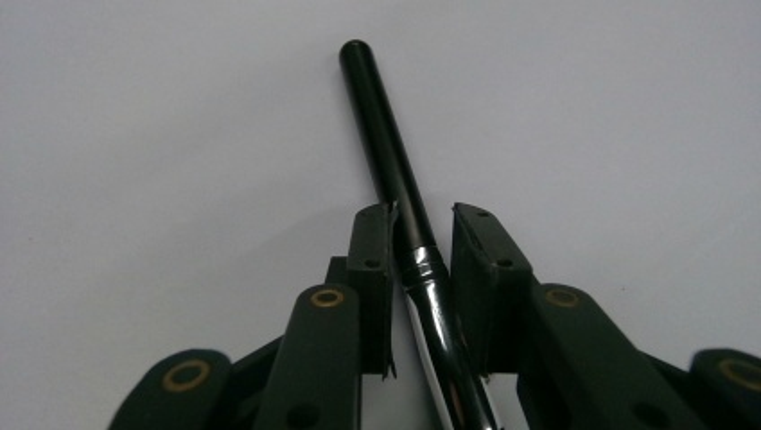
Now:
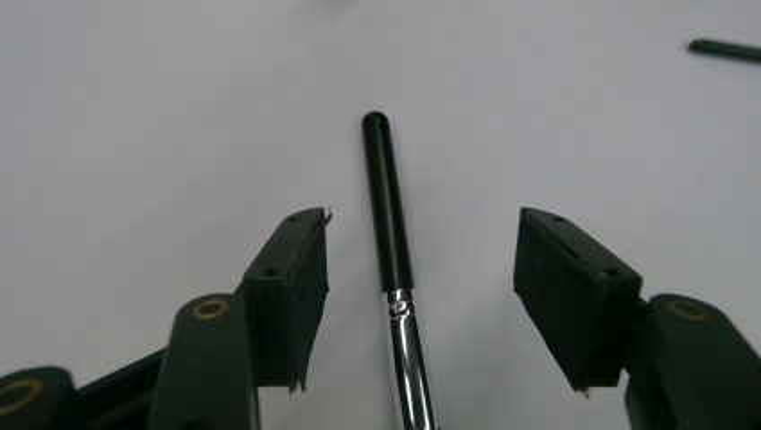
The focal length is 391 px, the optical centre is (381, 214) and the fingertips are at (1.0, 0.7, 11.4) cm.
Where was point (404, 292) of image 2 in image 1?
[428, 251]
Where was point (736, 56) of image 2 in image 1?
out of view
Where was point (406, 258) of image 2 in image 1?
[421, 209]
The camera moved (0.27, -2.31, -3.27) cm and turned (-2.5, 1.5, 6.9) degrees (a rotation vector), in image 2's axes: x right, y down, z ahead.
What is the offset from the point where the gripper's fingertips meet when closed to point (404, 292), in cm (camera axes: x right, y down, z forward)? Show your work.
In image 1: (428, 251)
Lens distortion: small
Corrected for the turn = (428, 251) rotated by (2.5, -1.5, -6.9) degrees = (421, 229)
Shift in y = 229 − 292 = -63 px
Pixels from centre = 229 − 214 = 15 px
Depth = (focal length × move down − pixels from centre × move ahead) ÷ shift = (391 × (-2.31) − 15 × (-3.27)) ÷ (-63) = (-903.21 − (-49.05)) ÷ (-63) = -854.16 ÷ (-63) = 13.6 cm
Right of the camera = (x − centre x) × depth ÷ focal length = (404 − 381) × 13.6 ÷ 391 = 0.8 cm
Down from the camera = (y − centre y) × depth ÷ focal length = (292 − 214) × 13.6 ÷ 391 = 2.7 cm
From the fingertips = (right, down, depth) − fingertips = (0.8, 2.7, 13.6) − (1.0, 0.7, 11.4) = (-0.2, 2.0, 2.2) cm
If I closed now, would that point be between the fingertips? no
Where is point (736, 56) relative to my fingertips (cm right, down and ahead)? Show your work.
In image 1: out of view, so can't triangulate
Estimated depth ≈ 17.5 cm
Right of the camera = (x − centre x) × depth ÷ focal length = (736 − 381) × 17.5 ÷ 391 = 15.9 cm
Down from the camera = (y − centre y) × depth ÷ focal length = (56 − 214) × 17.5 ÷ 391 = -7.1 cm
From the fingertips = (right, down, depth) − fingertips = (15.9, -7.1, 17.5) − (1.0, 0.7, 11.4) = (14.9, -7.8, 6.1) cm
If I closed now, would that point be between the fingertips? no
